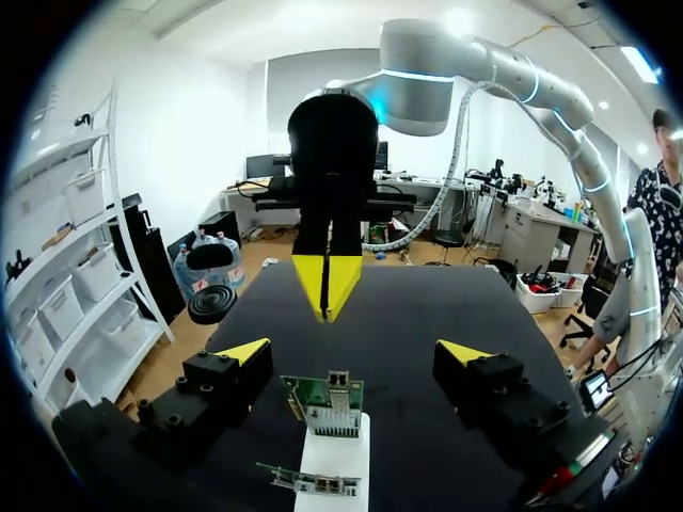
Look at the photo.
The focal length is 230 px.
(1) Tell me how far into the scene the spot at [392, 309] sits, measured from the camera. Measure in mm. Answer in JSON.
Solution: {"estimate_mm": 450}
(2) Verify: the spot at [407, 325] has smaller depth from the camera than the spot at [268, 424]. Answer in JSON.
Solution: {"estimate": false}
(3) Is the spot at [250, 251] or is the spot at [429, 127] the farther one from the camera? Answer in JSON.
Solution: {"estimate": "spot at [250, 251]"}
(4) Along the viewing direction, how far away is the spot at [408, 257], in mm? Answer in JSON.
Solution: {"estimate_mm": 2345}
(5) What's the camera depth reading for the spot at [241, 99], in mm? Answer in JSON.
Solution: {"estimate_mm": 2263}
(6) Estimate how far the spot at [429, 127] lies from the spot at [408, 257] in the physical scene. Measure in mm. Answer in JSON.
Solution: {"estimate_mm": 2149}
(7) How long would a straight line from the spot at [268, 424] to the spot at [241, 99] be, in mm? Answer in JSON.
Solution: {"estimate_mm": 3516}
